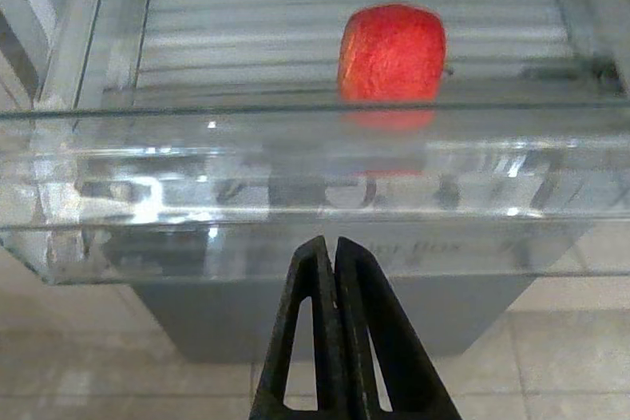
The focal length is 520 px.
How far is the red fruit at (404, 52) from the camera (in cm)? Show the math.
Real span ≈ 6.7 cm
Edges: (341, 51), (445, 53)
Apparent span = √((445 − 341)² + (53 − 51)²) = 104 px
Depth = focal length × real span ÷ apparent span = 520 × 6.7 ÷ 104 = 33.5 cm
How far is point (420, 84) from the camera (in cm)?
33.5
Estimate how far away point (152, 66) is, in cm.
45.4
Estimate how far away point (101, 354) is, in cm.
117.6
